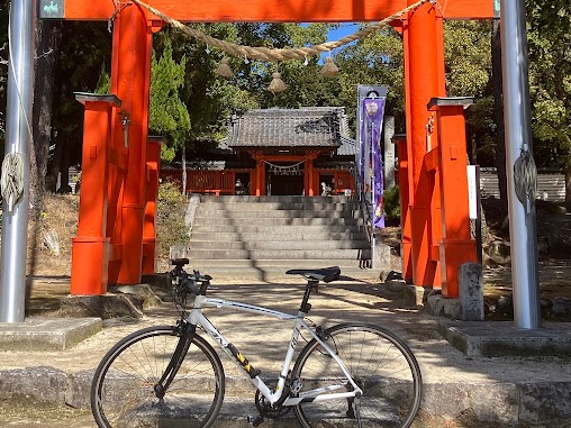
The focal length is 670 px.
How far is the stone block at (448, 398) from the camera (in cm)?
394.9
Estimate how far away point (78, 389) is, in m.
4.113
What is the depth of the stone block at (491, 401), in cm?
393.4
